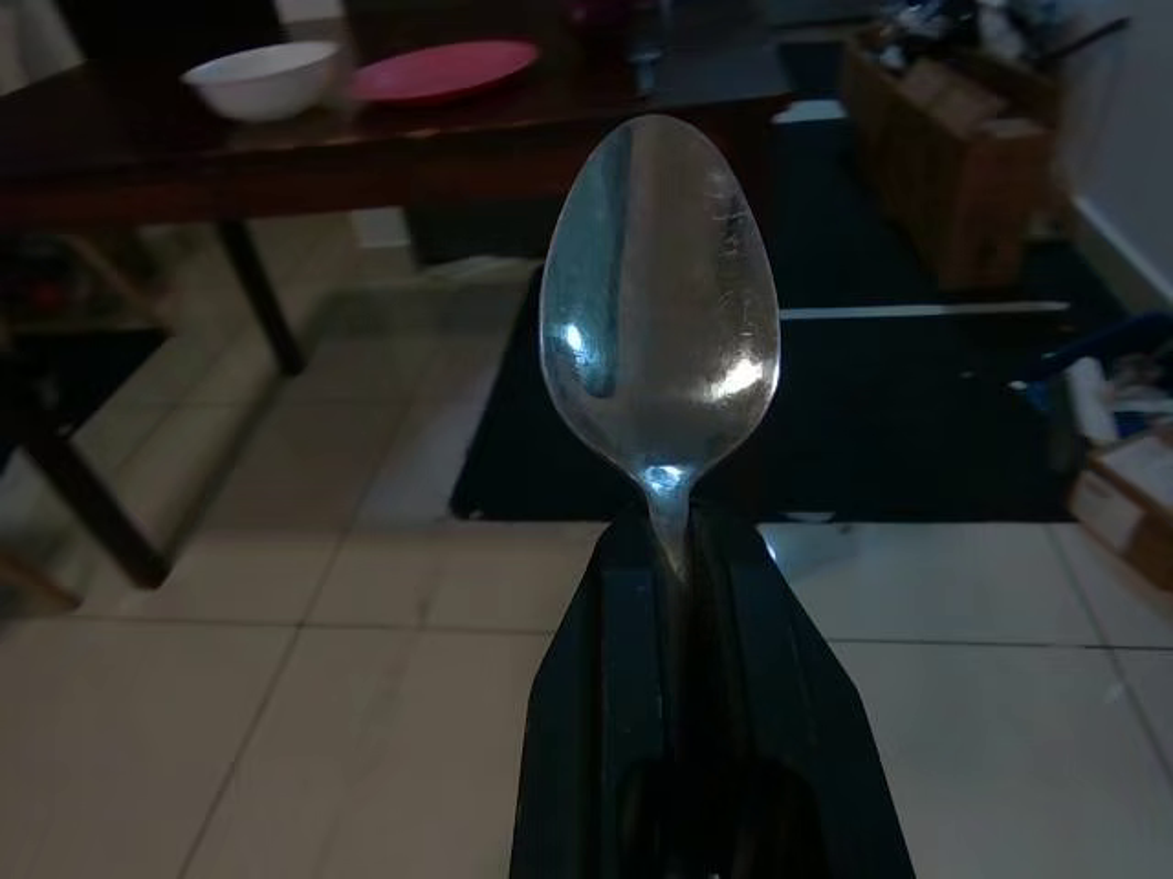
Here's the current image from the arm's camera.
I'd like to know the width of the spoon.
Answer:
3.7 cm
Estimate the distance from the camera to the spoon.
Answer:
11.5 cm
